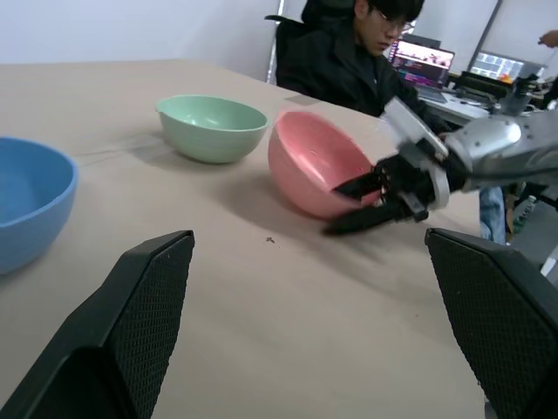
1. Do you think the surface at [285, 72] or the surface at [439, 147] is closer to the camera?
surface at [439, 147]
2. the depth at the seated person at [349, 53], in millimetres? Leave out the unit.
972
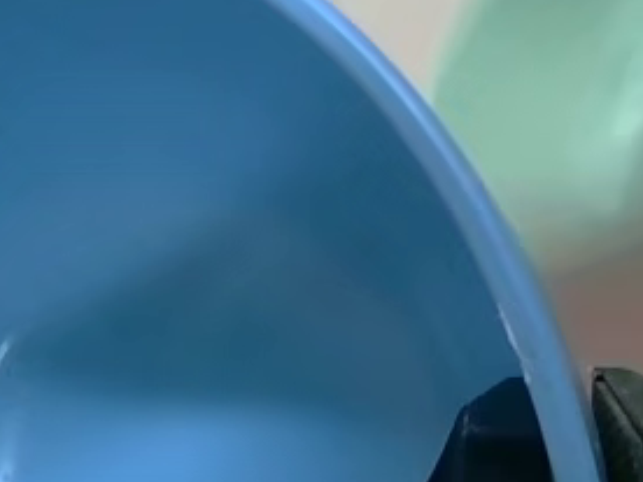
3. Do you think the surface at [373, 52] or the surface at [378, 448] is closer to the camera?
surface at [373, 52]
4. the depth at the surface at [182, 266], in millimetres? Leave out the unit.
131
